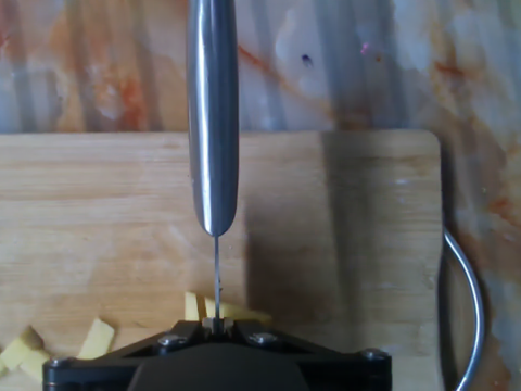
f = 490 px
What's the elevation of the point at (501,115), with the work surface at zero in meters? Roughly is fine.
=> It's 0.00 m up.
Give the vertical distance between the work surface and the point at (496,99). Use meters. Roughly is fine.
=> Its height is 0.00 m.
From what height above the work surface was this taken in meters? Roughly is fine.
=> It's 0.32 m up.
